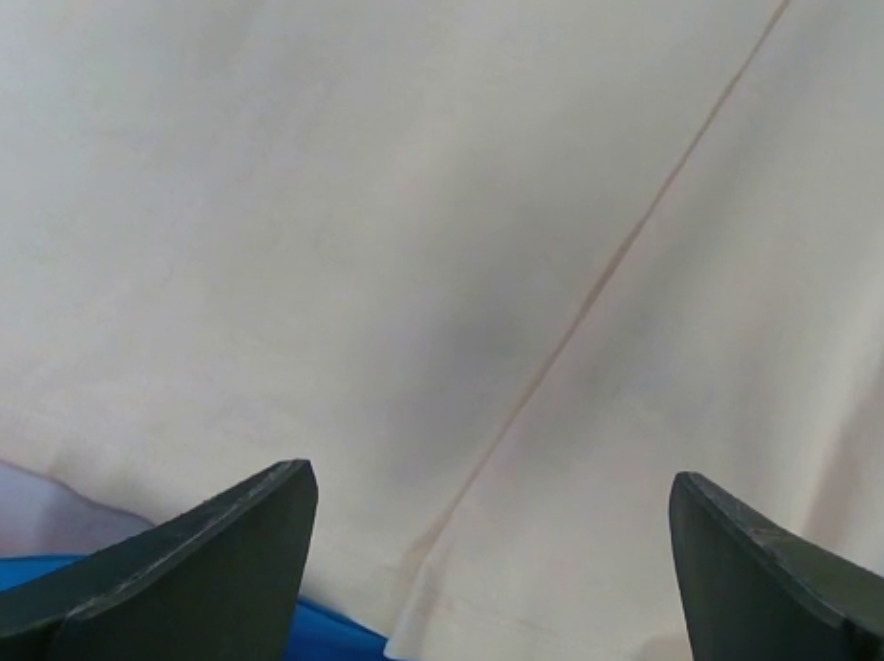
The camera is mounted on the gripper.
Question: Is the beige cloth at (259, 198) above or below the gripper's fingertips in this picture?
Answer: above

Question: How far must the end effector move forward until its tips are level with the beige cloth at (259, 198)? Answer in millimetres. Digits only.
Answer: 109

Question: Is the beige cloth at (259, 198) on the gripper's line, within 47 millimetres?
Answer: no

